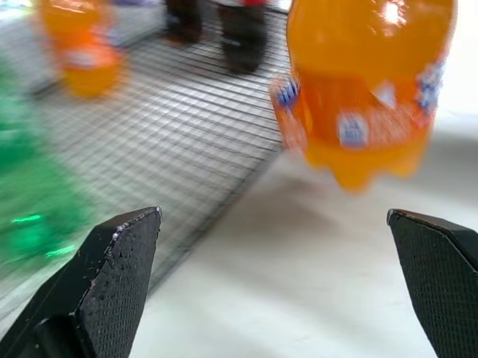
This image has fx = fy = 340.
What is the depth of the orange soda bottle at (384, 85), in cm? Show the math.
Real span ≈ 5.9 cm
Opposite edges: (291, 66), (436, 97)
Span in the image = √((436 - 291)² + (97 - 66)²) = 148 px
Distance from the camera = focal length · real span / span in the image = 340 · 5.9 / 148 = 13.6 cm
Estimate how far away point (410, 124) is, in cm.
13.3
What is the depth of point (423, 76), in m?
0.124
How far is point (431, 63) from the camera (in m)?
0.122
